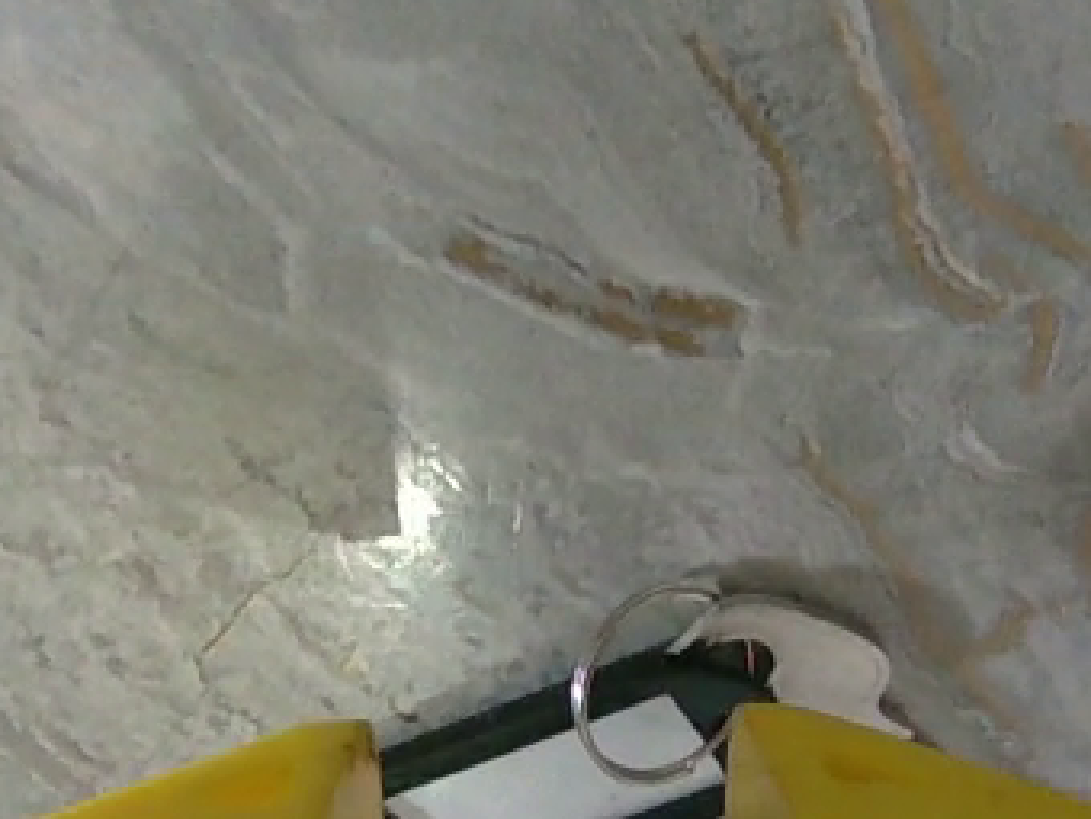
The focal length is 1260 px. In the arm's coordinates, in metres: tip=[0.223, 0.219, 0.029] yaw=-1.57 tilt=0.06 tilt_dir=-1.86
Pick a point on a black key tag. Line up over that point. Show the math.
Black key tag: pixel (556, 775)
Going straight down, the gripper lands at: (541, 616)
Gap right in the picture ≈ 0.001 m
Gap up in the picture ≈ -0.021 m
Picture right, in the arm's axes = (cos(yaw), sin(yaw)) = (cos(-1.57), sin(-1.57)) = (0.001, -1.000)
Picture up, in the arm's axes = (-sin(yaw), cos(yaw)) = (1.000, 0.001)
Move = gap right · picture right + gap up · picture up = 0.001 · (0.001, -1.000) + (-0.021) · (1.000, 0.001) = (-0.021, -0.001) m
Target = tip + move = (0.223, 0.219) + (-0.021, -0.001) = (0.202, 0.218) m
Length of the move = √((-0.021)² + (-0.001)²) = 0.021 m
Lined up before the move (within 0.02 m)? 0.021 ≥ 0.02, so no
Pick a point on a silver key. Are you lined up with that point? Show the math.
Silver key: pixel (813, 653)
Going straight down, the gripper lands at: (541, 616)
Gap right in the picture ≈ 0.024 m
Gap up in the picture ≈ -0.006 m
Picture right, in the arm's axes = (cos(yaw), sin(yaw)) = (cos(-1.57), sin(-1.57)) = (0.001, -1.000)
Picture up, in the arm's axes = (-sin(yaw), cos(yaw)) = (1.000, 0.001)
Move = gap right · picture right + gap up · picture up = 0.024 · (0.001, -1.000) + (-0.006) · (1.000, 0.001) = (-0.006, -0.024) m
Target = tip + move = (0.223, 0.219) + (-0.006, -0.024) = (0.217, 0.195) m
Length of the move = √((-0.006)² + (-0.024)²) = 0.025 m
Lined up (within 0.02 m)? 0.025 ≥ 0.02, so no
